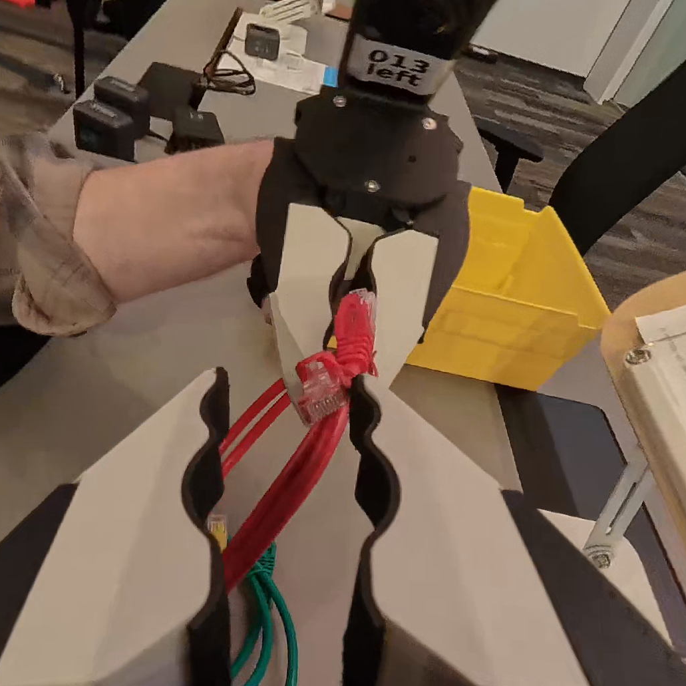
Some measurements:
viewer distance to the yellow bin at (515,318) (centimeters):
49.3
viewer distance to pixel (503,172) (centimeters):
161.0
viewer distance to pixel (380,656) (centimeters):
6.6
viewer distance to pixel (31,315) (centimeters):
34.4
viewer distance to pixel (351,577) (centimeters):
34.9
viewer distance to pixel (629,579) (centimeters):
41.5
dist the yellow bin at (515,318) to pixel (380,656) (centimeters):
45.3
